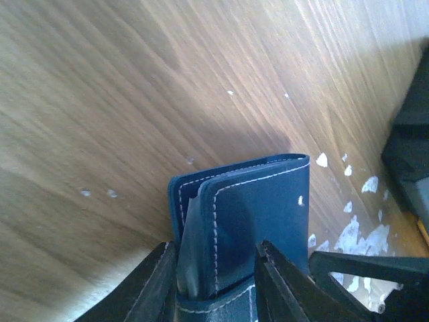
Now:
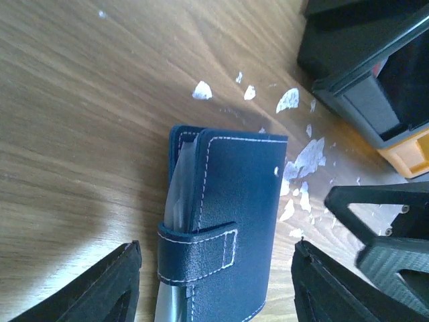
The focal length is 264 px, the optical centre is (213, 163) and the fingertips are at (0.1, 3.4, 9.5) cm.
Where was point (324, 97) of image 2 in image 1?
[407, 189]
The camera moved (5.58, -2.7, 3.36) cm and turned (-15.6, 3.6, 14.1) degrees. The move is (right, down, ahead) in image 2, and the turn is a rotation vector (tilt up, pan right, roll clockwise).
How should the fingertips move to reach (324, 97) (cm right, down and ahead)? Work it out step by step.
In image 1: (407, 189)
Lens distortion: small
Corrected for the turn = (407, 189) rotated by (15.6, -3.6, -14.1) degrees = (380, 72)
Parallax in x = 380 - 324 = 56 px
Pixels from centre = 380 - 213 = 167 px
Depth = (focal length * move right - pixels from centre * move ahead) / parallax = (264 * 5.58 - 167 * 3.36) / 56 = (1473.12 - 561.12) / 56 = 912 / 56 = 16.3 cm
Right of the camera = (x - centre x) * depth / focal length = (324 - 213) * 16.3 / 264 = 6.9 cm
Down from the camera = (y - centre y) * depth / focal length = (97 - 163) * 16.3 / 264 = -4.1 cm
Offset = (right, down, depth) - fingertips = (6.9, -4.1, 16.3) - (0.1, 3.4, 9.5) = (6.8, -7.5, 6.8) cm
Between the fingers? no
